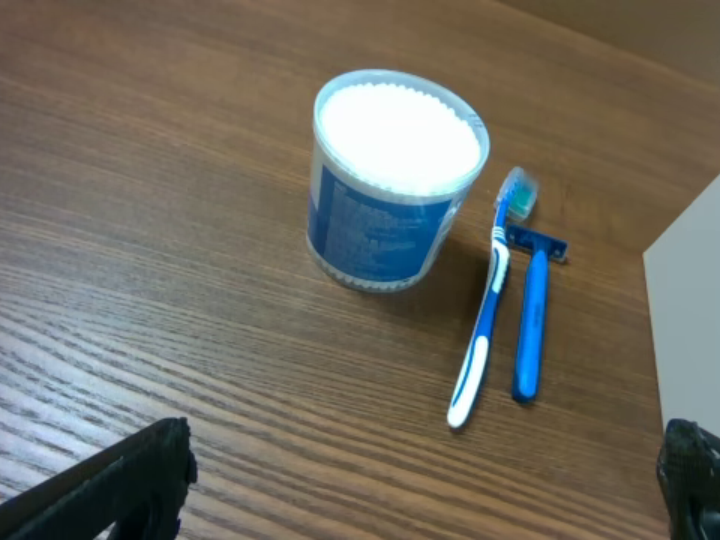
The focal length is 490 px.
Input: Which side of the fingers is the blue razor near (549,248) on, and how far over?
(a) 3 in to the right
(b) 3 in to the left
Output: a
Input: Lateral offset direction of the blue-and-white toothbrush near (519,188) relative to the TCP: left or right?
(a) right
(b) left
Output: a
